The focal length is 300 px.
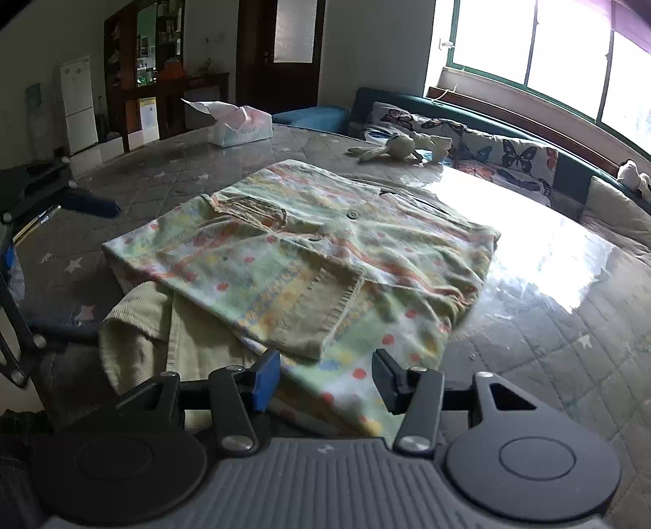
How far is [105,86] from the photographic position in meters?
2.877

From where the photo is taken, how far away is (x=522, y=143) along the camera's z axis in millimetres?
1271

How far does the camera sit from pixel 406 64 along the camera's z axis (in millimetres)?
1527

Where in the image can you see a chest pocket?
(248, 210)

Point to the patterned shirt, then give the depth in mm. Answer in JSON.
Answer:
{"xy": [309, 244], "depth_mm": 287}

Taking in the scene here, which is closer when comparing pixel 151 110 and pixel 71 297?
pixel 71 297

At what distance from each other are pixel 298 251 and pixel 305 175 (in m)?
0.207

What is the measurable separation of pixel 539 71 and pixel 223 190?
105.97 inches

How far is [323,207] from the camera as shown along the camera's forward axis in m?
0.361

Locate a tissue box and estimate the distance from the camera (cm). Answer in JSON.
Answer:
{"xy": [240, 126], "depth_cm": 53.0}

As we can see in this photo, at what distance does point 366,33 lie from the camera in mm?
1498

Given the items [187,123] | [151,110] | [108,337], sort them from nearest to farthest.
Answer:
[108,337] → [187,123] → [151,110]

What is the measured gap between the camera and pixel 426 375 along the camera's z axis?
0.092 metres

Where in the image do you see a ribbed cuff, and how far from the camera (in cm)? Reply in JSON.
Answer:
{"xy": [326, 313], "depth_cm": 21.8}

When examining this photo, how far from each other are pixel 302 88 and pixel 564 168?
6.585 ft

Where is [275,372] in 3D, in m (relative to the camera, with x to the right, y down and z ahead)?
(-0.020, 0.036, 0.114)

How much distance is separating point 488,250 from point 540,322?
0.338 ft

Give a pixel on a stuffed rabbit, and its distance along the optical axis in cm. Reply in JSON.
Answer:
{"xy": [399, 149], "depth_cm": 53.3}

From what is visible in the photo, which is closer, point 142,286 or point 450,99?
point 142,286

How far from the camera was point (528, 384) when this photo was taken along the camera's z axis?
18.2cm

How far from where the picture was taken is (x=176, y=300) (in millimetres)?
199

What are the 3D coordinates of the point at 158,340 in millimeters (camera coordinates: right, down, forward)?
(-111, 39, 176)
